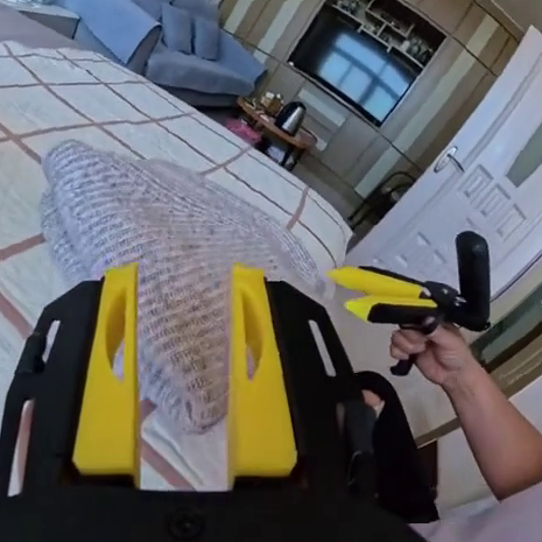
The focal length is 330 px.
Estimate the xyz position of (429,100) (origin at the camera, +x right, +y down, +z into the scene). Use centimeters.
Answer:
(191.6, -186.0, 333.7)

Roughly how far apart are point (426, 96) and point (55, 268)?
416.0 cm

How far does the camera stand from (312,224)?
2.537ft

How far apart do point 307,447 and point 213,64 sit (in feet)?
11.466

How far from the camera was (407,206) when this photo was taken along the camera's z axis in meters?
2.197

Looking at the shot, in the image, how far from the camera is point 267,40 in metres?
3.464

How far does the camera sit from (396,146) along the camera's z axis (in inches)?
142.44

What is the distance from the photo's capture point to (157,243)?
259mm

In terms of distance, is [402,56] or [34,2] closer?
[34,2]

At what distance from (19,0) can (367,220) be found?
10.969 feet

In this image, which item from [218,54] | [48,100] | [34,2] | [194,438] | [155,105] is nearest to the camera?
[194,438]

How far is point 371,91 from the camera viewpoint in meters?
3.507

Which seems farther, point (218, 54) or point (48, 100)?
point (218, 54)

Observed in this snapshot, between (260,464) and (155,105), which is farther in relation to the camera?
(155,105)

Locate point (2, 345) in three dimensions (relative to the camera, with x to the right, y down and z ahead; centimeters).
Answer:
(-21.1, 6.2, 19.7)

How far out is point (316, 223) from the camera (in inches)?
31.23

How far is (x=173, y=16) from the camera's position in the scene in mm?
2313

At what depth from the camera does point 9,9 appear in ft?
2.830

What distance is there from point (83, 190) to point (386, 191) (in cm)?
305.9

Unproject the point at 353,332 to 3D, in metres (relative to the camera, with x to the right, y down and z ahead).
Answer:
(0.507, 0.360, 1.964)

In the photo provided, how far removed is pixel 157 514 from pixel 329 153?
13.522ft

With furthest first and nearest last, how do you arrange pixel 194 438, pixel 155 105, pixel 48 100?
pixel 155 105
pixel 48 100
pixel 194 438

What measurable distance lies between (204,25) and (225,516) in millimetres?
3741
